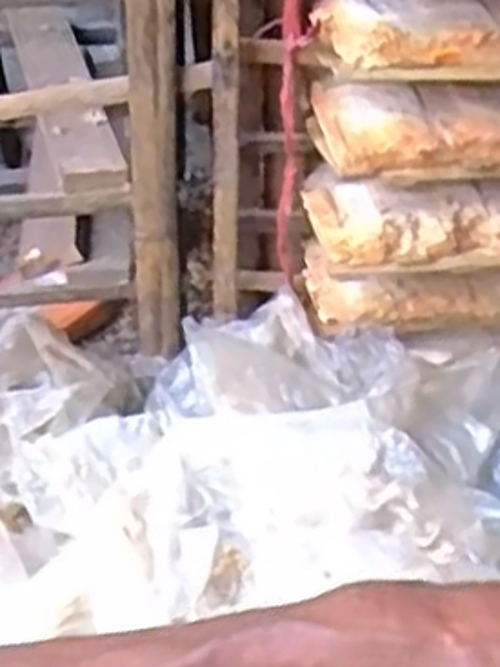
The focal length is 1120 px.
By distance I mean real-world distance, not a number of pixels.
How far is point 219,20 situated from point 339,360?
29.7 centimetres

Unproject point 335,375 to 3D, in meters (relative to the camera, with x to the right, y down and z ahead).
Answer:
(0.070, 0.034, 0.930)

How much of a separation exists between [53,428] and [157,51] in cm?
32.4

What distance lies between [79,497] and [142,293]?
0.635ft

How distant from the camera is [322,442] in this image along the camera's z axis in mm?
838

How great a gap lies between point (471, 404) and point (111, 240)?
0.337 metres

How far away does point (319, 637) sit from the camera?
0.392 meters

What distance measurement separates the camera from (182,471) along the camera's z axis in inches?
33.47

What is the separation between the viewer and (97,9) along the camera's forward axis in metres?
1.106

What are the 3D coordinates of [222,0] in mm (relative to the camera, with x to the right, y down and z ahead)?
(-20, -240, 795)

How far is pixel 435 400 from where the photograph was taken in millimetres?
891

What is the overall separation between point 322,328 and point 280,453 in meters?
0.139

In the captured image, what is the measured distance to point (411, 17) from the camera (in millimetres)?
813

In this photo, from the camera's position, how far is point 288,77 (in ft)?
2.786

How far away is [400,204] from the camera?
903 mm

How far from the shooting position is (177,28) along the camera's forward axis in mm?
832

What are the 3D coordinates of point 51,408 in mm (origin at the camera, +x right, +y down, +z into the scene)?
(-166, 62, 941)
